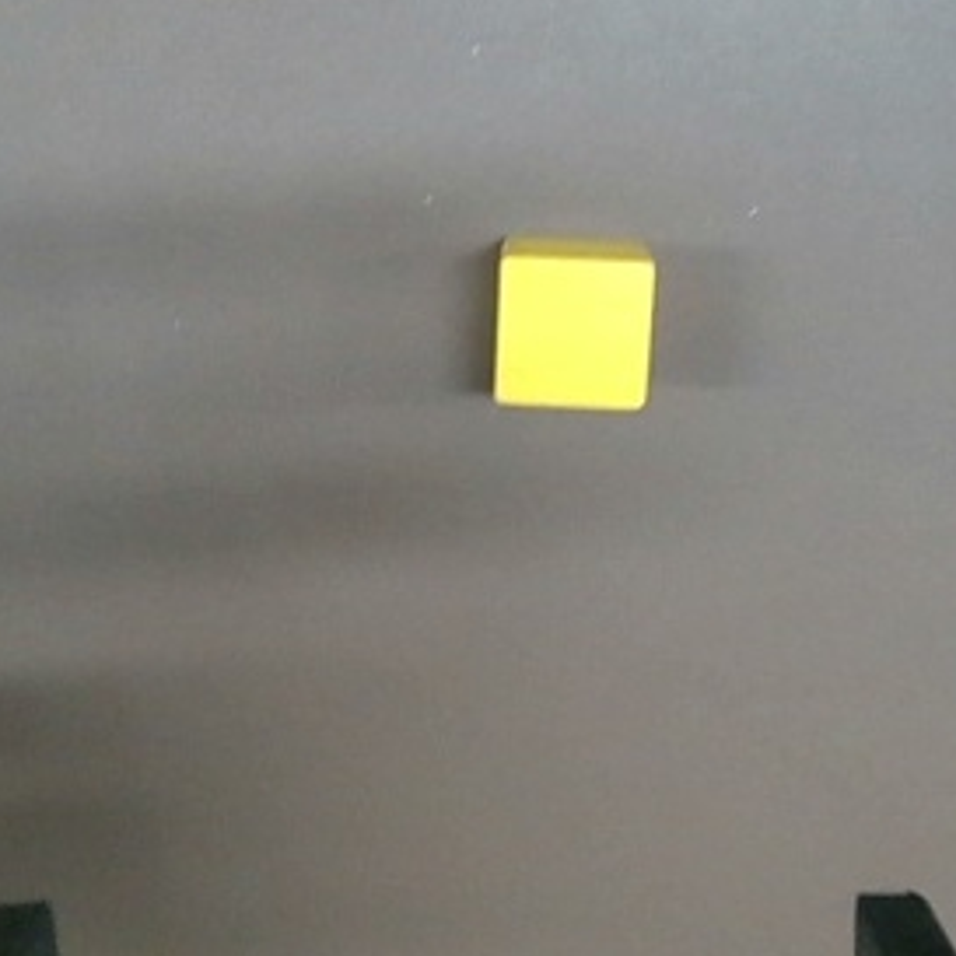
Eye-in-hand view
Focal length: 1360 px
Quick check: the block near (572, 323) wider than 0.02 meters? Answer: yes
